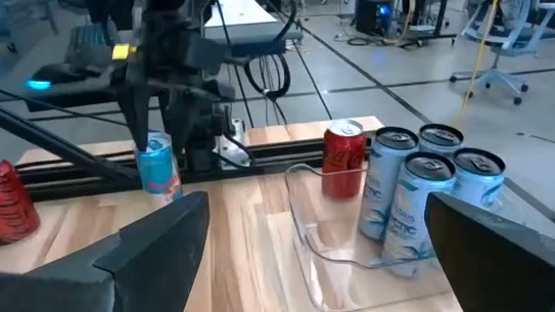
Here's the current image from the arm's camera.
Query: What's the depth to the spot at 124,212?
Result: Approximately 53.7 cm.
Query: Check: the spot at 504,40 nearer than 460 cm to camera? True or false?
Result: True.
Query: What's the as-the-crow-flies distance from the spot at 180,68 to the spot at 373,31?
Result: Looks like 484.4 cm.
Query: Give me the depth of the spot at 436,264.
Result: 41.0 cm, roughly.
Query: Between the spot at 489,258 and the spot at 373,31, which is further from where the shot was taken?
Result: The spot at 373,31 is further away.
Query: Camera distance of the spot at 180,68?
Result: Depth: 37.1 cm.
